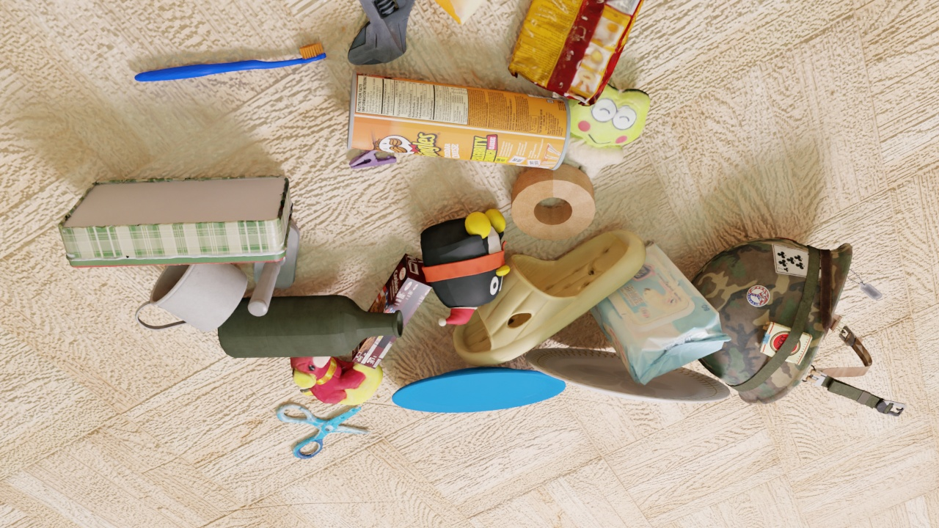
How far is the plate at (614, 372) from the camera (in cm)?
81.8
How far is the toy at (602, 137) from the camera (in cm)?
72.4
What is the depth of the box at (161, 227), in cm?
68.1
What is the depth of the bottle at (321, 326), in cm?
77.8
